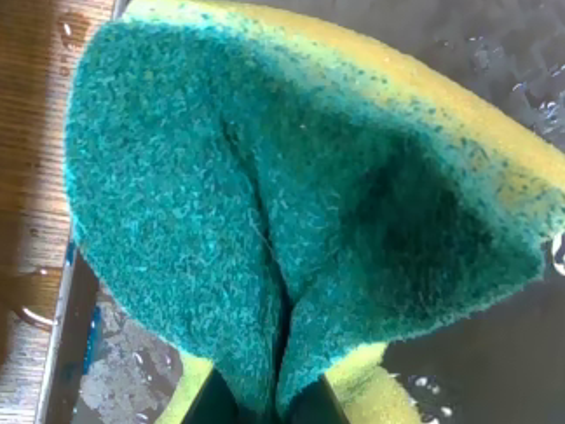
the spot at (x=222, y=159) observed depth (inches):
3.8
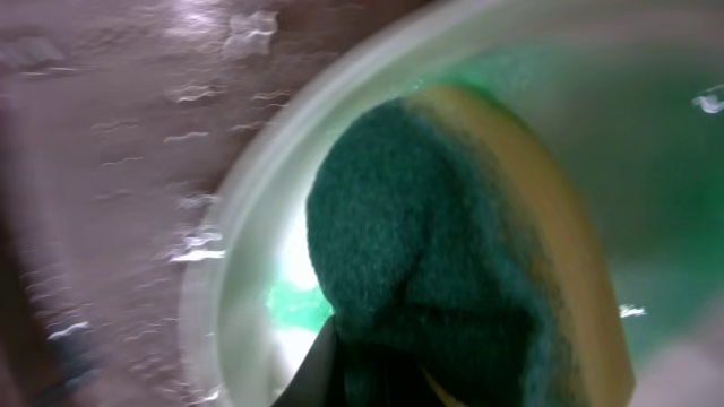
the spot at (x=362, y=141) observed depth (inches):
3.2
